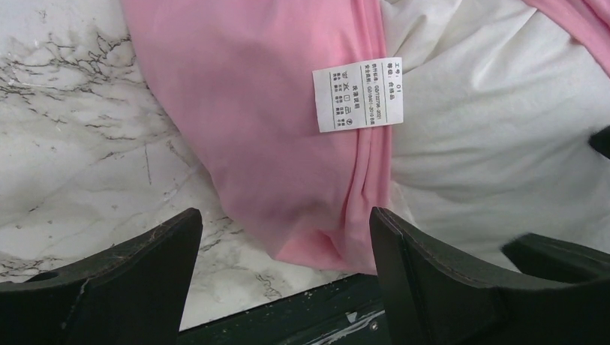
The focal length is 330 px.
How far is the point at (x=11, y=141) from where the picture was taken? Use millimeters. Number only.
186
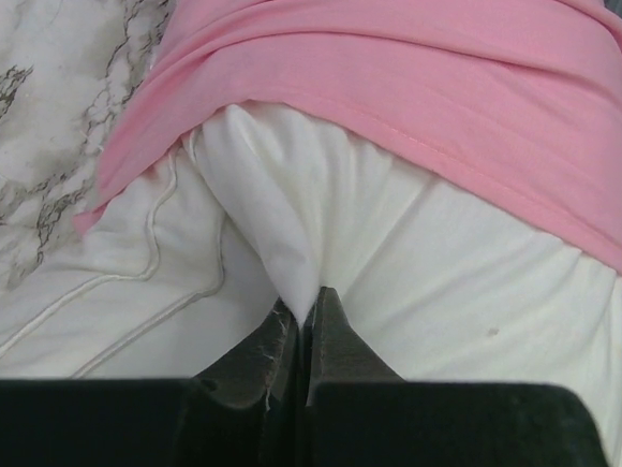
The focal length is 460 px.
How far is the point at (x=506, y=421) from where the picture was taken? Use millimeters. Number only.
32
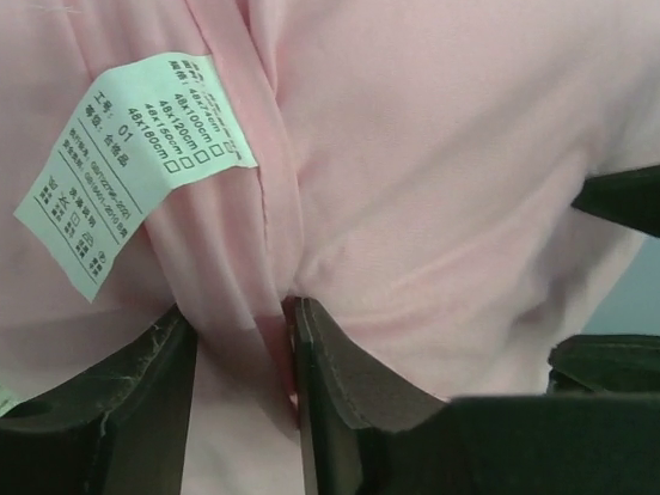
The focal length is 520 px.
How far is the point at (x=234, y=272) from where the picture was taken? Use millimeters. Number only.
120
